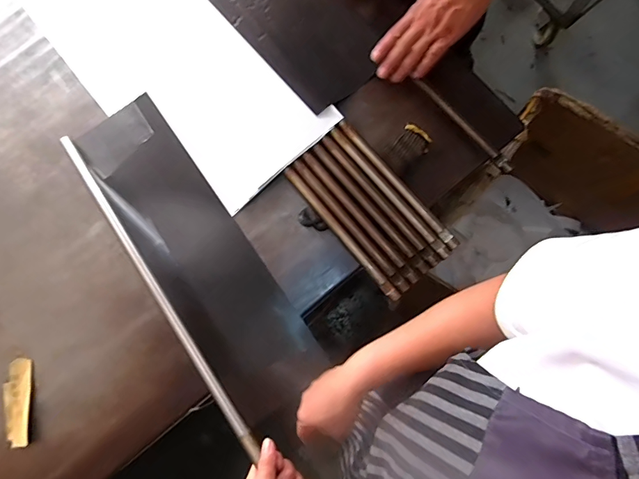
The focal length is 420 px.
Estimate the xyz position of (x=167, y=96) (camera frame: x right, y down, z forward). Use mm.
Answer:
(-255, -239, 700)

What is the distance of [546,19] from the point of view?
1509mm

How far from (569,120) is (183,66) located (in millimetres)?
739

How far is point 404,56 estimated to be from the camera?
637 millimetres

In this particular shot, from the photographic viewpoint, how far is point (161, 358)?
2.103 feet

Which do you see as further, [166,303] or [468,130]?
[468,130]

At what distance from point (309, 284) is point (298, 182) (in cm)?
15.8

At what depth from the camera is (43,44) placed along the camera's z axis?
73.1 cm

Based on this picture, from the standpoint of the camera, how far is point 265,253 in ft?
2.109

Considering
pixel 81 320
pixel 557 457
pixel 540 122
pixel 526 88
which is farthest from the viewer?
pixel 526 88

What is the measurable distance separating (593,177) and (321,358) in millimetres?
773

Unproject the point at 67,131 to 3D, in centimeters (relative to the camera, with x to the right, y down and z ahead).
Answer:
(-42.3, -18.2, 70.3)

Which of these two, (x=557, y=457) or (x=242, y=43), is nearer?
(x=557, y=457)

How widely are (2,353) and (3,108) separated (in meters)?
0.406

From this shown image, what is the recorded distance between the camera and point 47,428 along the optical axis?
2.067 feet

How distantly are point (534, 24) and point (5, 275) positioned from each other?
70.68 inches

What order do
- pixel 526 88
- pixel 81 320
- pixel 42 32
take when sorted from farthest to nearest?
pixel 526 88
pixel 42 32
pixel 81 320

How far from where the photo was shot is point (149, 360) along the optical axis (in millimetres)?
638

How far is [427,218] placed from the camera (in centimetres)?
62.3

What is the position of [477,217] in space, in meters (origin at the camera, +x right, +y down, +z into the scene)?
(0.438, -0.061, 1.161)

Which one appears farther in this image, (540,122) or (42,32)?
(540,122)

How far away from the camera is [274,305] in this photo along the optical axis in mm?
621

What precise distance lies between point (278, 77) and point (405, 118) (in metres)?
0.212
